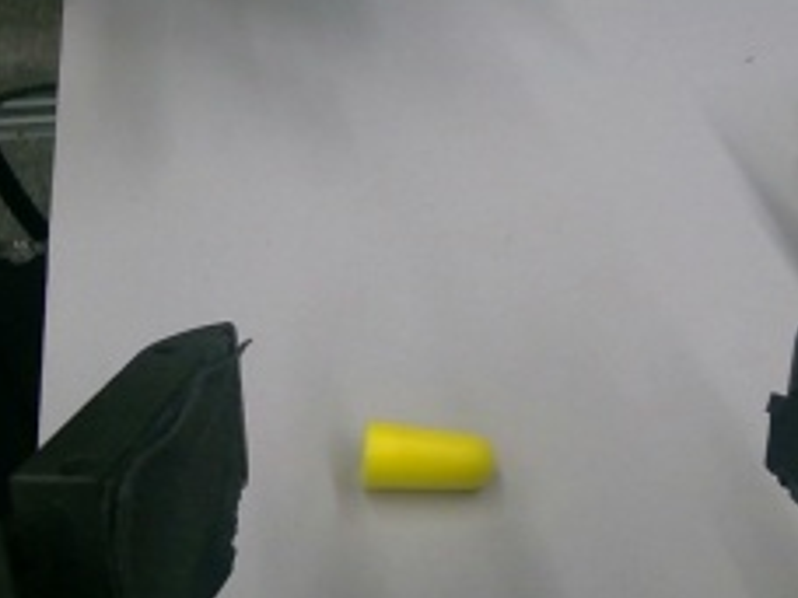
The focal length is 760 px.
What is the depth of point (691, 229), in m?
0.196
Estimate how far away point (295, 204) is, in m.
0.185
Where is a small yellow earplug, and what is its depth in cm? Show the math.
Position in the image: (432, 463)
Edge pixels: (362, 456), (495, 456)
Apparent span = 495 − 362 = 133 px
True span ≈ 2.5 cm
Depth = focal length × true span / apparent span = 760 × 2.5 / 133 = 14.3 cm
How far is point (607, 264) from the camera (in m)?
0.185
